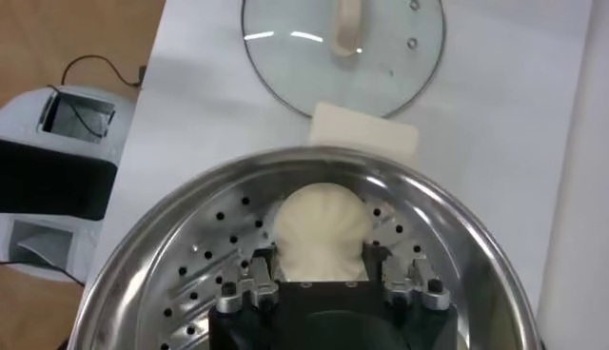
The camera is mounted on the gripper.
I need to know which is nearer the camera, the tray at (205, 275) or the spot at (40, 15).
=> the tray at (205, 275)
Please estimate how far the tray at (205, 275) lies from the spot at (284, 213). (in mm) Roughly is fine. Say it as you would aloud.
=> ninety-four millimetres
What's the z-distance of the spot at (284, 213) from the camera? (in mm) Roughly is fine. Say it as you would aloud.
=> two hundred thirty-five millimetres
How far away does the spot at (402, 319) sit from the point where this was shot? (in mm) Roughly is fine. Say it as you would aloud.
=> one hundred forty-three millimetres
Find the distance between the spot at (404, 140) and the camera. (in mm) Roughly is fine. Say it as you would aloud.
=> two hundred twenty-six millimetres
